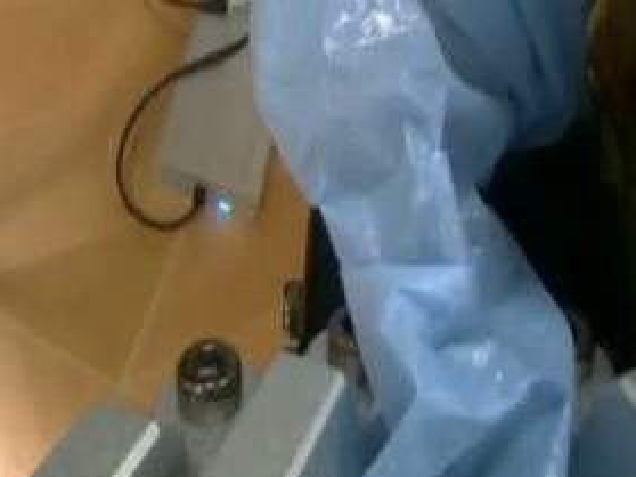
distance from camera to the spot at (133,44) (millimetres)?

From where the picture was taken, the spot at (133,44) is about 998 mm away.

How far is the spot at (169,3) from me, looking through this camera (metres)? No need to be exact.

The spot at (169,3) sits 1.01 m from the camera.

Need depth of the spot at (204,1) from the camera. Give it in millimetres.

From where the picture was taken, the spot at (204,1) is about 995 mm away.

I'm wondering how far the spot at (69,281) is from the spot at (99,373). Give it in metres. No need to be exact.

The 3D distance between the spot at (99,373) and the spot at (69,281) comes to 0.09 m.

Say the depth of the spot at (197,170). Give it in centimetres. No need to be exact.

From the lens, the spot at (197,170) is about 92 cm away.

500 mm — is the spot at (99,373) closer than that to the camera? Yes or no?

no

